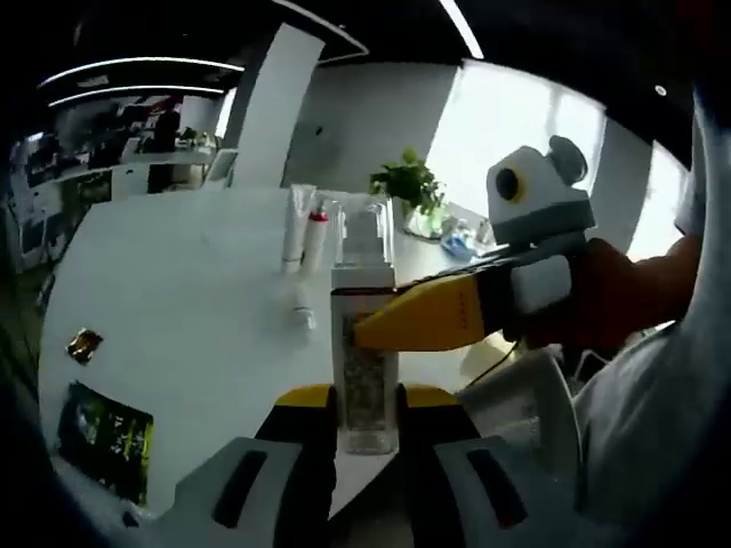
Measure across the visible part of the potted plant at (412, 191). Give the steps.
Real size ≈ 34.3 cm
Endpoints: (385, 164), (434, 213)
Size in the image = sqrt((434 - 385)^2 + (213 - 164)^2) = 69 px
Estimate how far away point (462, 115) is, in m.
2.068
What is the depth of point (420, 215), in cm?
115.6
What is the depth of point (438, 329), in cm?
8.4
